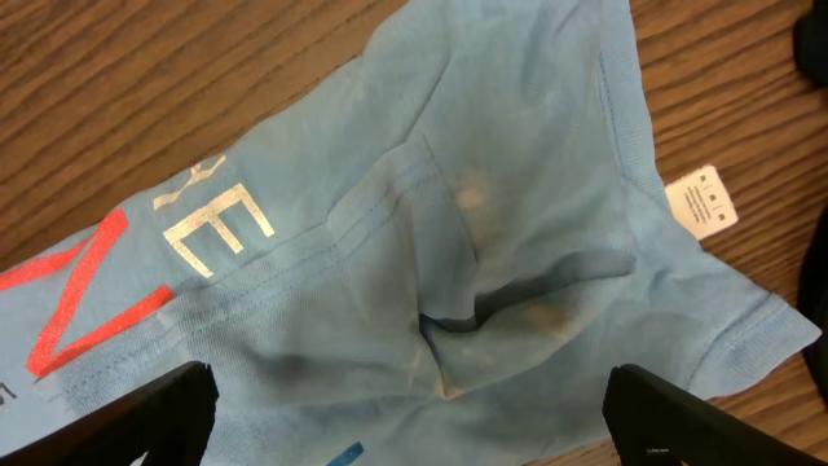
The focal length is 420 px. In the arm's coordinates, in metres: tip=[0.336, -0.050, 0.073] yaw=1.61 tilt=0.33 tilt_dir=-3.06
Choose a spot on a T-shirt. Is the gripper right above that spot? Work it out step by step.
T-shirt: pixel (412, 264)
Going straight down, the gripper lands at: (412, 308)
Error right in the picture ~ 0.000 m
Error up in the picture ~ 0.016 m
Picture right, in the arm's axes = (cos(yaw), sin(yaw)) = (cos(1.61), sin(1.61)) = (-0.039, 0.999)
Picture up, in the arm's axes = (-sin(yaw), cos(yaw)) = (-0.999, -0.039)
Move = error right * picture right + error up * picture up = 0.000 * (-0.039, 0.999) + 0.016 * (-0.999, -0.039) = (-0.016, -0.001) m
New position = tip + move = (0.336, -0.050) + (-0.016, -0.001) = (0.320, -0.051) m
Length of the move = sqrt((-0.016)**2 + (-0.001)**2) = 0.016 m
Lined up (within 0.02 m)? 0.016 < 0.02, so yes
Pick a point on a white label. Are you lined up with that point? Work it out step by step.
White label: pixel (703, 207)
Going straight down, the gripper lands at: (412, 308)
Error right in the picture ~ 0.118 m
Error up in the picture ~ 0.037 m
Picture right, in the arm's axes = (cos(yaw), sin(yaw)) = (cos(1.61), sin(1.61)) = (-0.039, 0.999)
Picture up, in the arm's axes = (-sin(yaw), cos(yaw)) = (-0.999, -0.039)
Move = error right * picture right + error up * picture up = 0.118 * (-0.039, 0.999) + 0.037 * (-0.999, -0.039) = (-0.042, 0.116) m
New position = tip + move = (0.336, -0.050) + (-0.042, 0.116) = (0.294, 0.066) m
Length of the move = sqrt((-0.042)**2 + 0.116**2) = 0.123 m
Lined up (within 0.02 m)? 0.123 >= 0.02, so no
